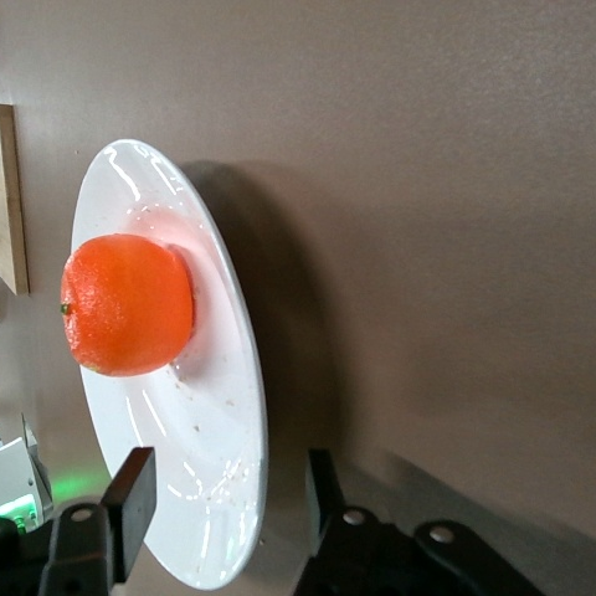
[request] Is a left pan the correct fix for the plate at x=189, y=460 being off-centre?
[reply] yes
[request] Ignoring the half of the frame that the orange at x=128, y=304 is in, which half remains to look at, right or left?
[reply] right
